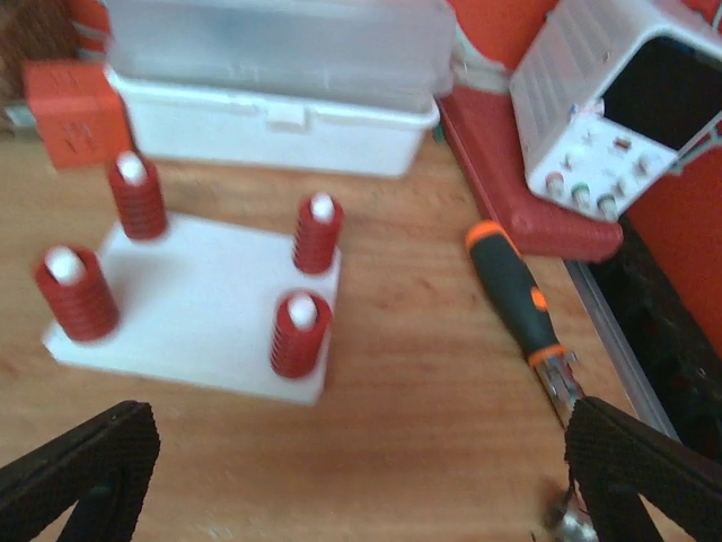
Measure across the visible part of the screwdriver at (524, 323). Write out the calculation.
Physical span ≈ 3.0 cm
Edge pixels: (511, 331), (548, 310)
Apparent span = √((548 − 511)² + (331 − 310)²) = 43 px
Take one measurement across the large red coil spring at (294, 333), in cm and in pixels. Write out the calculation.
Physical span ≈ 2.5 cm
Edge pixels: (276, 327), (320, 343)
Apparent span = √((320 − 276)² + (343 − 327)²) = 47 px
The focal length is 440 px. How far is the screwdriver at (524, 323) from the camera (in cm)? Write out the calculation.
Distance = focal length × physical span / apparent span = 440 × 3.0 / 43 = 30.7 cm
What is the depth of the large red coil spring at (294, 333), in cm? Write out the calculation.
Distance = focal length × physical span / apparent span = 440 × 2.5 / 47 = 23.4 cm
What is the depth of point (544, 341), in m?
0.308
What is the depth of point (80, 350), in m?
0.253
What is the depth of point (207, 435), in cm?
24.5
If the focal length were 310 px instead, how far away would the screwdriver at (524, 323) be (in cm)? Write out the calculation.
Distance = focal length × physical span / apparent span = 310 × 3.0 / 43 = 21.6 cm
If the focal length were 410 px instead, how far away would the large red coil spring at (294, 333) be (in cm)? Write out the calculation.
Distance = focal length × physical span / apparent span = 410 × 2.5 / 47 = 21.8 cm
